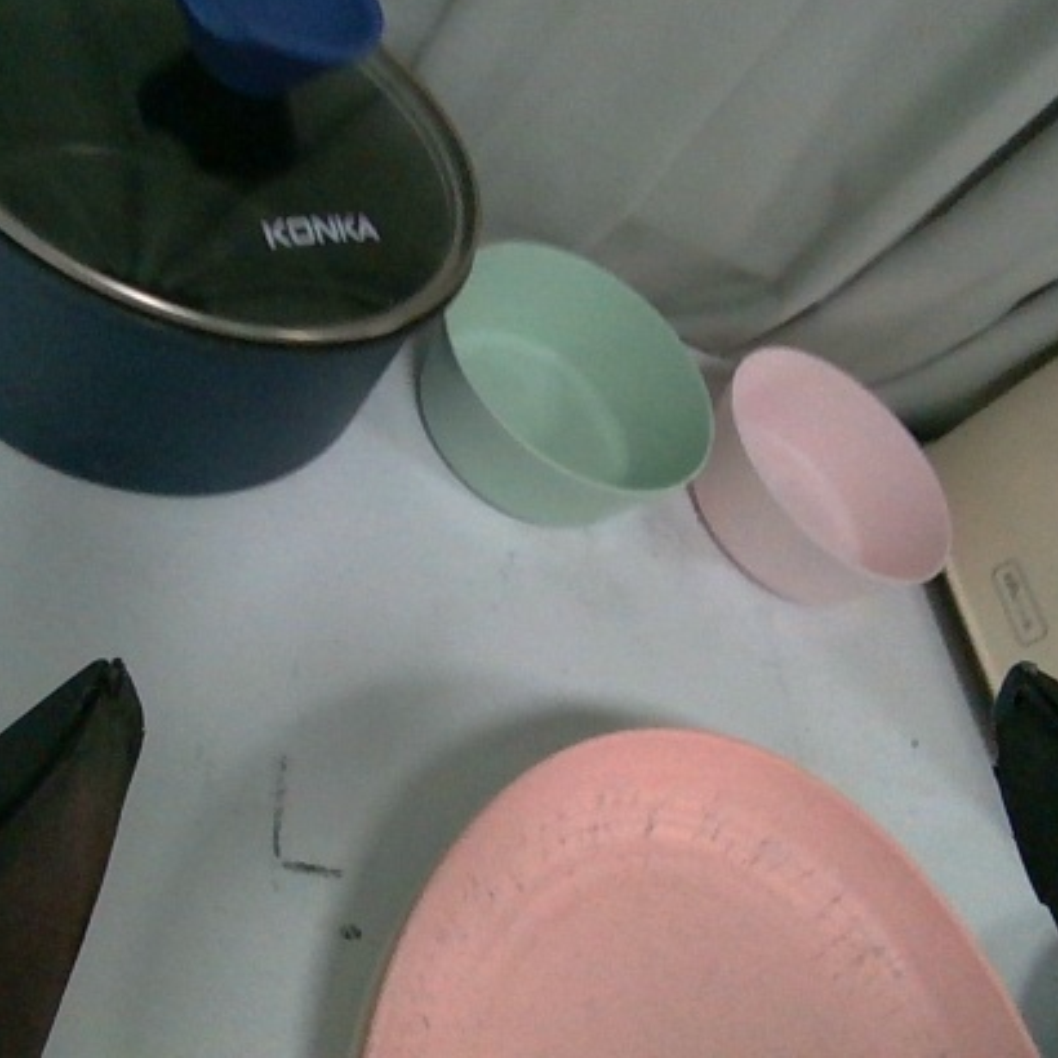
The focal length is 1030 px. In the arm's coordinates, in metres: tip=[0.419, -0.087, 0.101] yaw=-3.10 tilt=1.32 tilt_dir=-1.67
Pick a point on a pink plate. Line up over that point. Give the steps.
Pink plate: pixel (667, 891)
Where the gripper would land: below the image
Offset right in the image ≈ 0.162 m
Offset up in the image ≈ 0.064 m
Image right, in the arm's axes = (cos(yaw), sin(yaw)) = (cos(-3.10), sin(-3.10)) = (-0.999, -0.042)
Image up, in the arm's axes = (-sin(yaw), cos(yaw)) = (0.042, -0.999)
Move = offset right · image right + offset up · image up = 0.162 · (-0.999, -0.042) + 0.064 · (0.042, -0.999) = (-0.159, -0.071) m
Goal = tip + move = (0.419, -0.087) + (-0.159, -0.071) = (0.260, -0.158) m
Length of the move = √((-0.159)² + (-0.071)²) = 0.174 m
Lined up before moving (within 0.02 m)? 0.174 ≥ 0.02, so no
